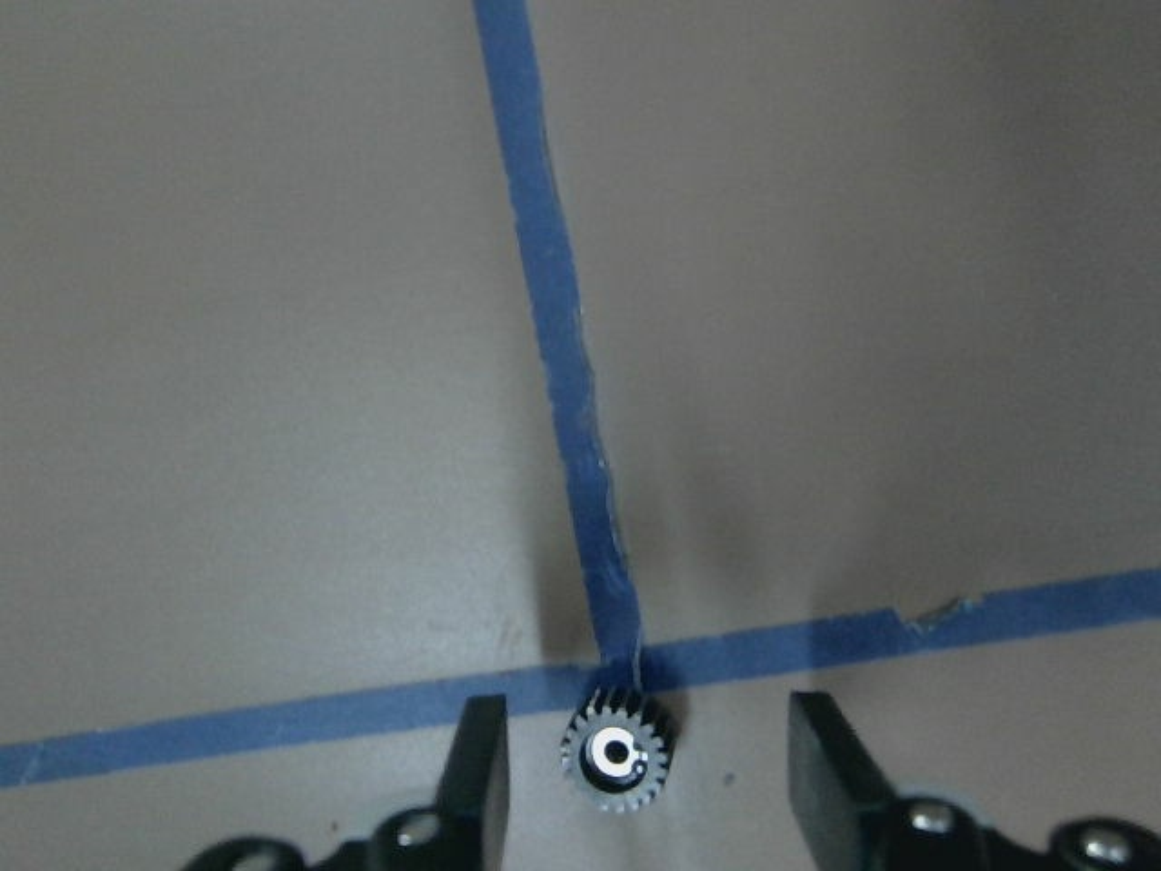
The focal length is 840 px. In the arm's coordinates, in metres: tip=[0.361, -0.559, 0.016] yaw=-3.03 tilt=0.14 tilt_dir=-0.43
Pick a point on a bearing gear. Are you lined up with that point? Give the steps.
Bearing gear: pixel (619, 739)
Where the gripper would land: (648, 730)
Offset right in the image ≈ -0.005 m
Offset up in the image ≈ -0.002 m
Image right, in the arm's axes = (cos(yaw), sin(yaw)) = (cos(-3.03), sin(-3.03)) = (-0.994, -0.111)
Image up, in the arm's axes = (-sin(yaw), cos(yaw)) = (0.111, -0.994)
Move = offset right * image right + offset up * image up = -0.005 * (-0.994, -0.111) + (-0.002) * (0.111, -0.994) = (0.005, 0.003) m
New position = tip + move = (0.361, -0.559) + (0.005, 0.003) = (0.366, -0.556) m
Distance to move = sqrt(0.005^2 + 0.003^2) = 0.006 m
Lined up (within 0.02 m)? 0.006 < 0.02, so yes
